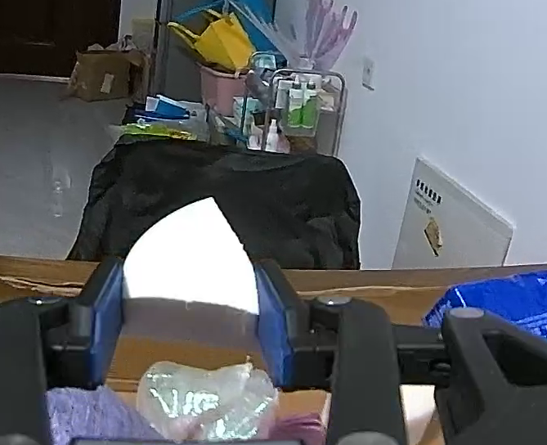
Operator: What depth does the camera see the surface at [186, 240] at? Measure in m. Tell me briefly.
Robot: The surface at [186, 240] appears at a camera distance of 0.15 m.
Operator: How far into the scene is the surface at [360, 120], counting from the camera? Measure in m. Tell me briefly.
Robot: Seen from the camera, the surface at [360, 120] lies at a depth of 1.83 m.
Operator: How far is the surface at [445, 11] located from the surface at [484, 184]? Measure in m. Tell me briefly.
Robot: The distance of the surface at [445, 11] from the surface at [484, 184] is about 0.44 m.
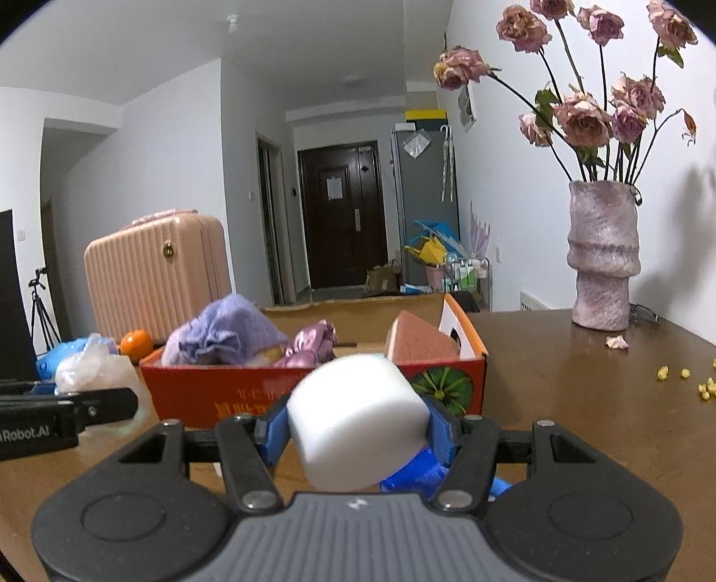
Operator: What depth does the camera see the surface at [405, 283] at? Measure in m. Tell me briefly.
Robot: The surface at [405, 283] appears at a camera distance of 3.23 m.
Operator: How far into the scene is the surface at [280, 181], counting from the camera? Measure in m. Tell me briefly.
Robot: Seen from the camera, the surface at [280, 181] lies at a depth of 3.88 m.
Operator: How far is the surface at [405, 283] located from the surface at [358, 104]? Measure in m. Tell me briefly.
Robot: The distance of the surface at [405, 283] from the surface at [358, 104] is about 2.71 m.
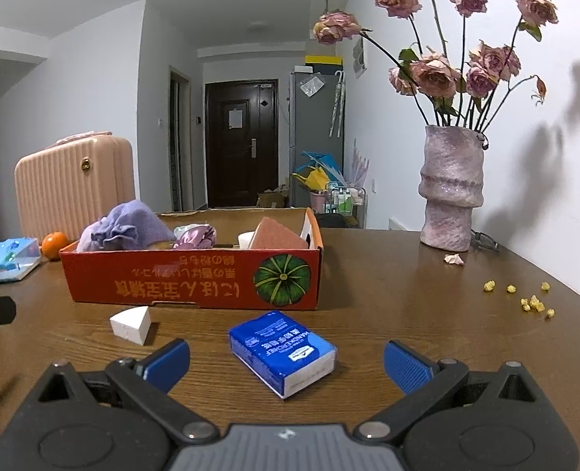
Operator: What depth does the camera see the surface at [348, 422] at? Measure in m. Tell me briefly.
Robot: The surface at [348, 422] appears at a camera distance of 0.17 m.
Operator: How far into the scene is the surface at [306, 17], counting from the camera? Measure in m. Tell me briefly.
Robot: Seen from the camera, the surface at [306, 17] lies at a depth of 3.03 m.
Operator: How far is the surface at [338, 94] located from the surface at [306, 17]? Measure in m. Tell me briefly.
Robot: The distance of the surface at [338, 94] from the surface at [306, 17] is about 1.35 m.
